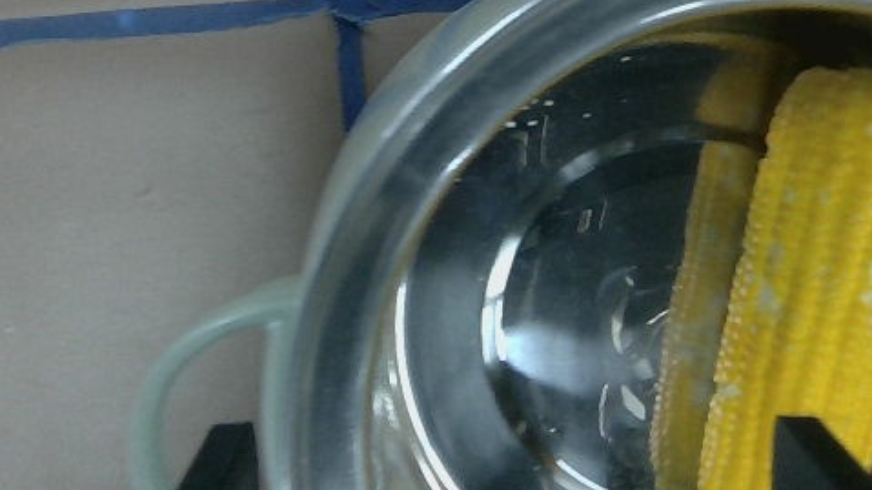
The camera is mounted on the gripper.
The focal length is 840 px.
Q: I need to line up with the corn at (860,177). How far sideways? Answer in cm. Answer in a sentence.
A: The left/right gap between the gripper fingers and the corn at (860,177) measures 9.5 centimetres to the right.
Q: How much up or down, in tool terms, separates the jaws' aim from the corn at (860,177)? Answer in cm. Answer in a sentence.
A: Looking through the wrist camera, the vertical separation between the gripper's forward line and the corn at (860,177) is 4.0 centimetres up.
